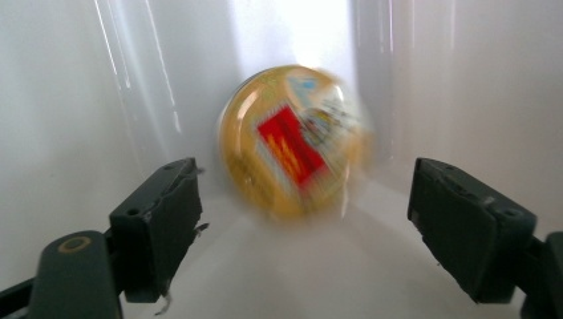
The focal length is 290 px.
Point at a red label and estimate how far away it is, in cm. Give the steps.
Position in the image: (292, 142)
Endpoints: (276, 159), (303, 140)
Size in the image = √((303 − 276)² + (159 − 140)²) = 33 px
Physical size ≈ 1.8 cm
Distance from the camera = focal length × physical size ÷ size in the image = 290 × 1.8 ÷ 33 = 15.8 cm
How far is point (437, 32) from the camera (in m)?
0.163
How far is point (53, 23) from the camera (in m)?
0.138
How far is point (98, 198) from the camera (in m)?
0.162
